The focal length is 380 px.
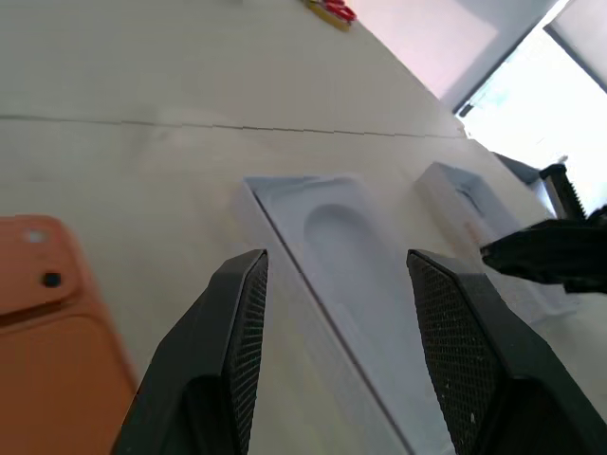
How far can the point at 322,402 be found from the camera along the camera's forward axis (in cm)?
17.6

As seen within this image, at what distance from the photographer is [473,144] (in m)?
0.657

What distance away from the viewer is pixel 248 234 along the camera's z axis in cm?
22.3

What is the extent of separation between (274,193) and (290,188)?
0.015 metres

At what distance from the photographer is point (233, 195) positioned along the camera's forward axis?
0.789 feet

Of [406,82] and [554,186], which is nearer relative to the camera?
[554,186]

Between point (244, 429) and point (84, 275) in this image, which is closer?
point (244, 429)

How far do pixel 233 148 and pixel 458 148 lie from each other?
1.444 ft

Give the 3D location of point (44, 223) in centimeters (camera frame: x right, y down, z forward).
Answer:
(-10.6, -0.2, 14.9)

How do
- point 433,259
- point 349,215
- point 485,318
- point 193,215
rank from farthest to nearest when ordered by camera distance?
1. point 349,215
2. point 193,215
3. point 433,259
4. point 485,318

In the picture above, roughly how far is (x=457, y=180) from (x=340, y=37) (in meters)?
0.360

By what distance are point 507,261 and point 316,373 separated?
0.382 ft

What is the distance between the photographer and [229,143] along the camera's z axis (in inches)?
10.91

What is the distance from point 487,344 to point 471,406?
0.013 m

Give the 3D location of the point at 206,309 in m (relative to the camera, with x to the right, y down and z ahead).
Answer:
(-0.018, 0.015, 0.070)

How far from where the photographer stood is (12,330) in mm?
121

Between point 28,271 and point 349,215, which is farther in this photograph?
point 349,215

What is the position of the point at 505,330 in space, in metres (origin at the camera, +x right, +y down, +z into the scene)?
(0.035, 0.018, 0.064)

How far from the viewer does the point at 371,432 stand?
0.178 m

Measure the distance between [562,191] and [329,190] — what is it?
6.26 inches

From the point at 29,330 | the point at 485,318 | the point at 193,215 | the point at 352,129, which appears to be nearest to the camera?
the point at 485,318

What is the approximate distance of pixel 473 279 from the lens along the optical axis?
3.02 inches

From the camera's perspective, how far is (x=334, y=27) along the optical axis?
2.182 feet
